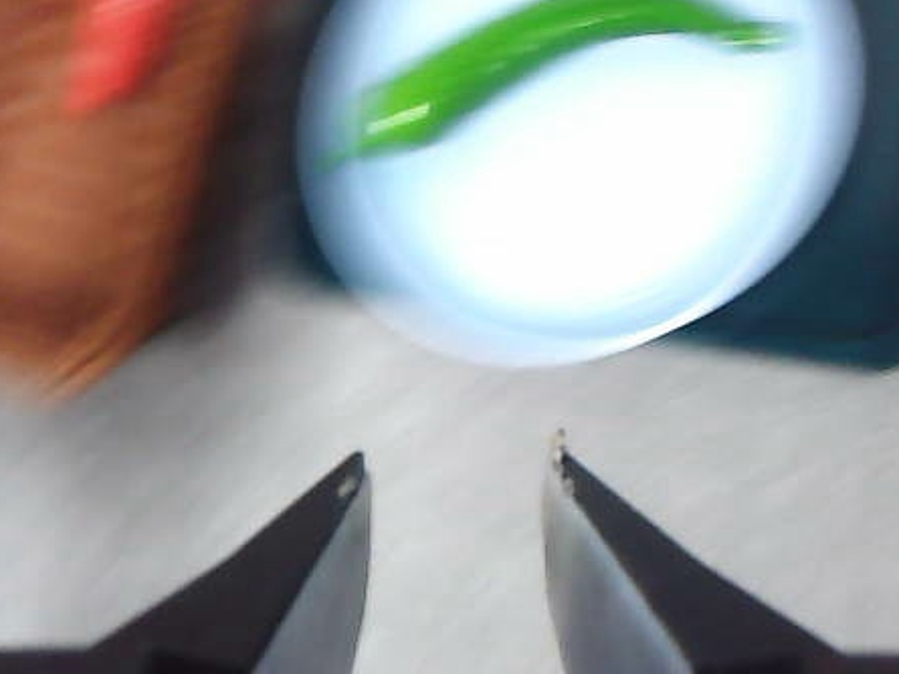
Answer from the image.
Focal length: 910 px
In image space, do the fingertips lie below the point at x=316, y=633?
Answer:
no
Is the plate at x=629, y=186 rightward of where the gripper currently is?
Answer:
yes
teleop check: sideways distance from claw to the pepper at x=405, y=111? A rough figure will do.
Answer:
left by 2 cm
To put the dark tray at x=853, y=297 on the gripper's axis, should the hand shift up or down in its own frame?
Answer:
down
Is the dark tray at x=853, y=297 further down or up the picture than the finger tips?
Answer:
up
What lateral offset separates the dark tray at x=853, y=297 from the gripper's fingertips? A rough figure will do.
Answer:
right by 13 cm
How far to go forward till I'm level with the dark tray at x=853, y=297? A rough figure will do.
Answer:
approximately 19 cm
